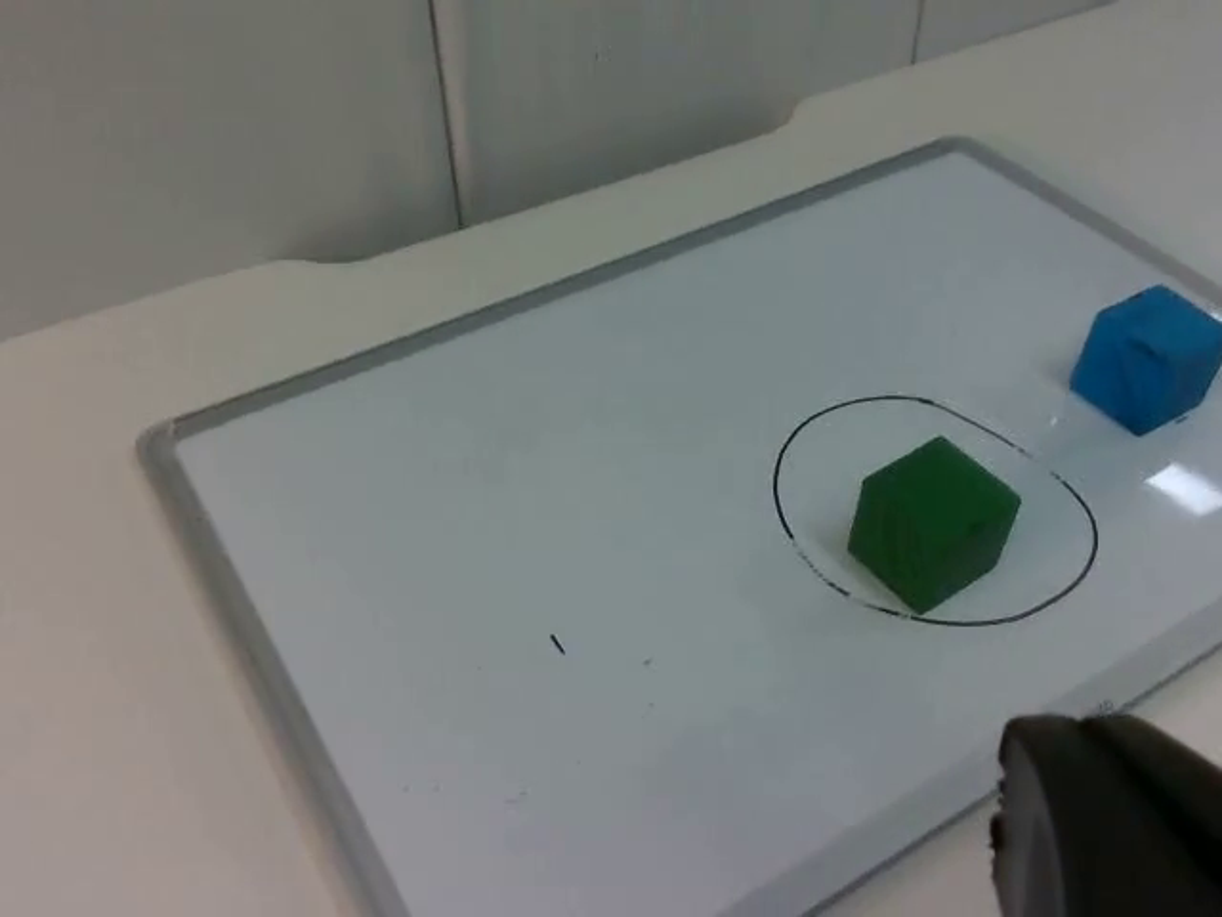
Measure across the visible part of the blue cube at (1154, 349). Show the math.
True size ≈ 7.1 cm
Endpoints: (1111, 418), (1186, 298)
Apparent size = sqrt((1186 - 1111)^2 + (418 - 298)^2) = 142 px
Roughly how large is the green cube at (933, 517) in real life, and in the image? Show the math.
True size ≈ 6.7 cm
Endpoints: (879, 577), (981, 466)
Apparent size = sqrt((981 - 879)^2 + (577 - 466)^2) = 151 px
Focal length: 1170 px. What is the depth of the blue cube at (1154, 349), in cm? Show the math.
Depth = focal length * true size / apparent size = 1170 * 7.1 / 142 = 58.5 cm
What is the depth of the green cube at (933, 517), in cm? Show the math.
Depth = focal length * true size / apparent size = 1170 * 6.7 / 151 = 51.9 cm
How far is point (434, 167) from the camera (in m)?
0.78
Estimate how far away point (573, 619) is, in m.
0.53
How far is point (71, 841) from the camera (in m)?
0.46
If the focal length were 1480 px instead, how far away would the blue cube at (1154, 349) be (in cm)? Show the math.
Depth = focal length * true size / apparent size = 1480 * 7.1 / 142 = 74.0 cm
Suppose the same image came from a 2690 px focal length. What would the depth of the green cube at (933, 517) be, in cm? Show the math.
Depth = focal length * true size / apparent size = 2690 * 6.7 / 151 = 119.4 cm
